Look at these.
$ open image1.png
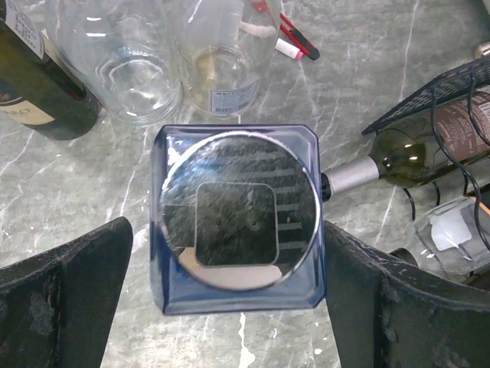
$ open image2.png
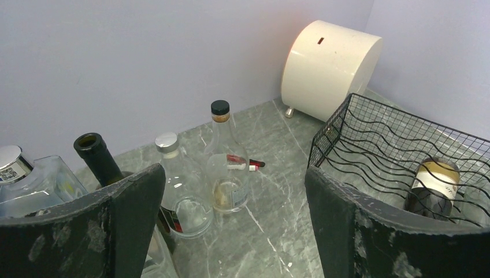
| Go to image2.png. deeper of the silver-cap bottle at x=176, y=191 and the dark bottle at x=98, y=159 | the silver-cap bottle |
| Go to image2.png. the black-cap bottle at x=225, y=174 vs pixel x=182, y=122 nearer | the black-cap bottle at x=225, y=174 |
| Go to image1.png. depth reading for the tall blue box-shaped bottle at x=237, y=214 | 100 millimetres |
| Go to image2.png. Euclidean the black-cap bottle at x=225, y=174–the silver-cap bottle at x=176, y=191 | 92 millimetres |
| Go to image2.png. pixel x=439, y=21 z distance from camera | 661 millimetres |
